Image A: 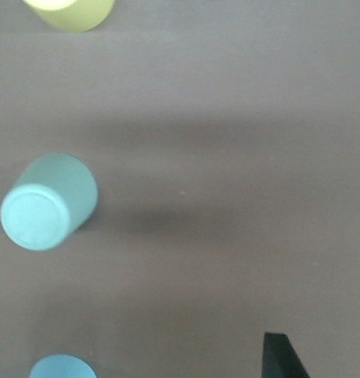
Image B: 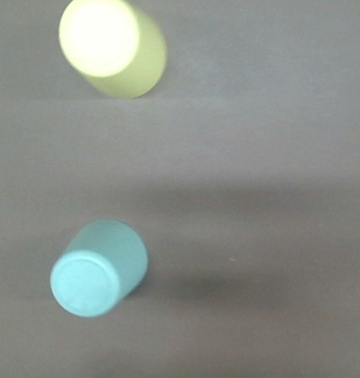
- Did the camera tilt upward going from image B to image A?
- No
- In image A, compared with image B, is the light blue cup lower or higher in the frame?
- Higher
